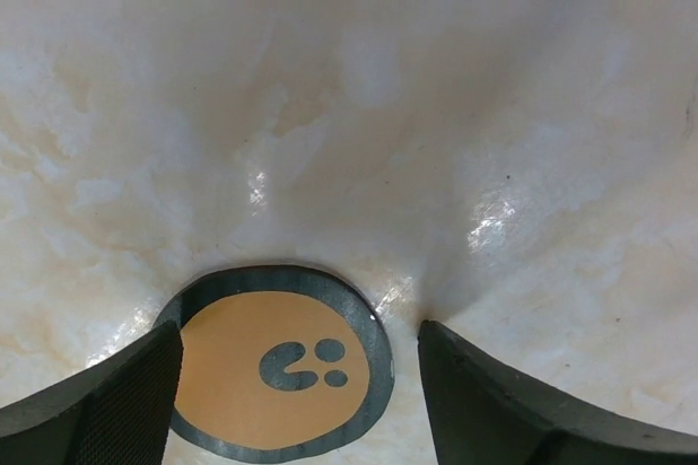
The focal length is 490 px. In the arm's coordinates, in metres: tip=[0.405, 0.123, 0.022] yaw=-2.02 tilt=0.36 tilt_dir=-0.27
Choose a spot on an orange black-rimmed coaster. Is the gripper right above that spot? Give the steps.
Orange black-rimmed coaster: at (286, 384)
Spot straight below the gripper: (300, 328)
Error right in the picture ≈ -0.004 m
Error up in the picture ≈ -0.024 m
Picture right, in the arm's axes = (cos(yaw), sin(yaw)) = (cos(-2.02), sin(-2.02)) = (-0.434, -0.901)
Picture up, in the arm's axes = (-sin(yaw), cos(yaw)) = (0.901, -0.434)
Move = error right * picture right + error up * picture up = -0.004 * (-0.434, -0.901) + (-0.024) * (0.901, -0.434) = (-0.020, 0.014) m
Goal = tip + move = (0.405, 0.123) + (-0.020, 0.014) = (0.385, 0.137) m
Distance to move = sqrt((-0.020)^2 + 0.014^2) = 0.024 m
Lined up (within 0.02 m)? 0.024 >= 0.02, so no
